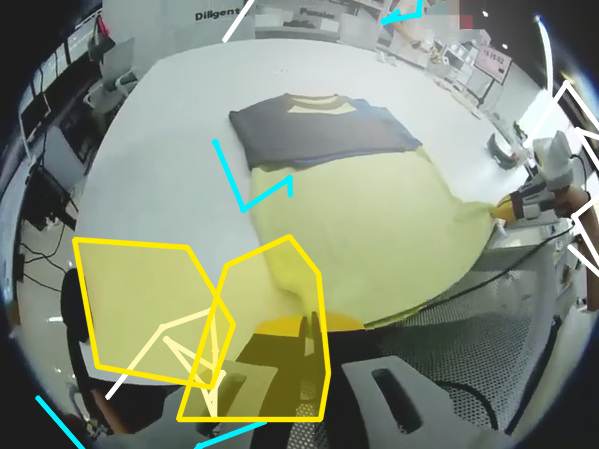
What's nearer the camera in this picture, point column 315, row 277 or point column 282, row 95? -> Point column 315, row 277.
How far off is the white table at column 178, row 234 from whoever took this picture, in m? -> About 0.196m.
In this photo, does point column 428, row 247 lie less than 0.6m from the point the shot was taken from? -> Yes.
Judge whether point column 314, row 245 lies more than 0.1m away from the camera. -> Yes.
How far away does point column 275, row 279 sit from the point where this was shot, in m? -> About 0.193m.
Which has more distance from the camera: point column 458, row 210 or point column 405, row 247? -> Point column 458, row 210.
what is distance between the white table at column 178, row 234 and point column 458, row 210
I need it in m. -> About 0.431m.
